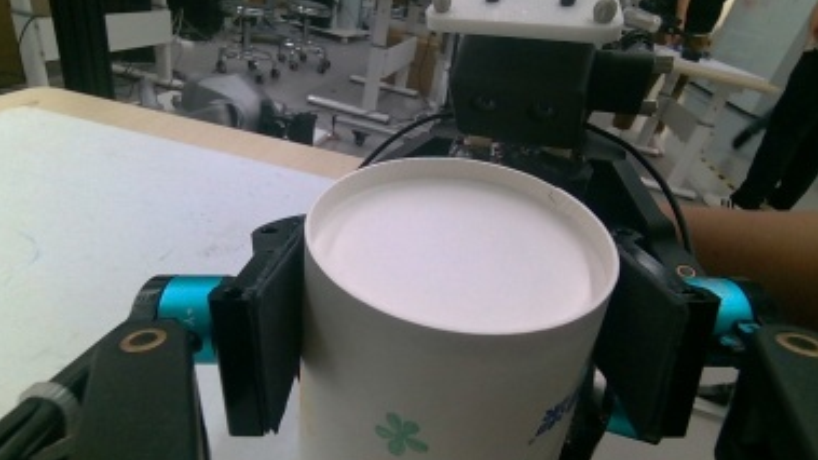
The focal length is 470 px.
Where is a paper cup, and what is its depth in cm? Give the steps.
Pixel: (460, 262)
Endpoints: (308, 329), (595, 340)
Size in pixels = sqrt((595 - 308)^2 + (340 - 329)^2) = 287 px
True size ≈ 4.3 cm
Depth = focal length * true size / size in pixels = 470 * 4.3 / 287 = 7.0 cm
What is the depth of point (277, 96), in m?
2.710
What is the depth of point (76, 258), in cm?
29.8
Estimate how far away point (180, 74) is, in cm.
268.4
